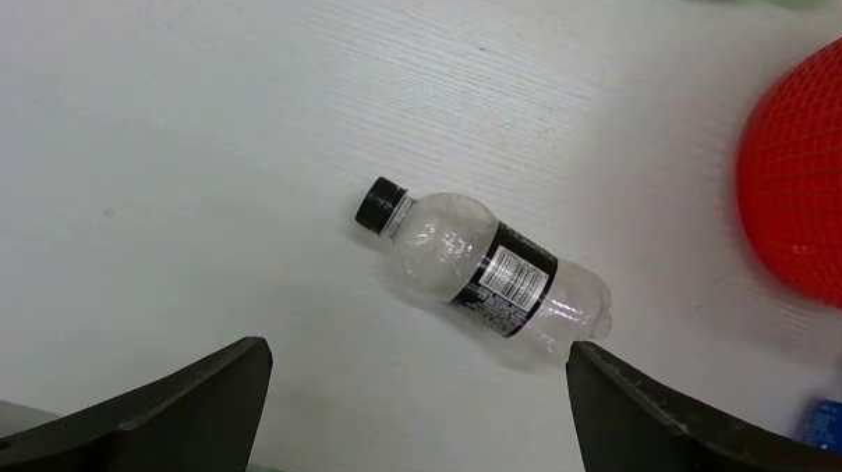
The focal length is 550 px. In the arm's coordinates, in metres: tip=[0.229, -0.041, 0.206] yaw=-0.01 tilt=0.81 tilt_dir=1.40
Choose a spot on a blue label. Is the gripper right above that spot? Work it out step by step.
Blue label: pixel (841, 428)
Going straight down, the gripper lands at: (378, 289)
Offset right in the image ~ 0.304 m
Offset up in the image ~ -0.093 m
Image right, in the arm's axes = (cos(yaw), sin(yaw)) = (cos(-0.01), sin(-0.01)) = (1.000, -0.010)
Image up, in the arm's axes = (-sin(yaw), cos(yaw)) = (0.010, 1.000)
Move = offset right * image right + offset up * image up = 0.304 * (1.000, -0.010) + (-0.093) * (0.010, 1.000) = (0.303, -0.096) m
Goal = tip + move = (0.229, -0.041) + (0.303, -0.096) = (0.532, -0.137) m
Length of the move = sqrt(0.303**2 + (-0.096)**2) = 0.318 m
Lined up (within 0.02 m)? 0.318 >= 0.02, so no
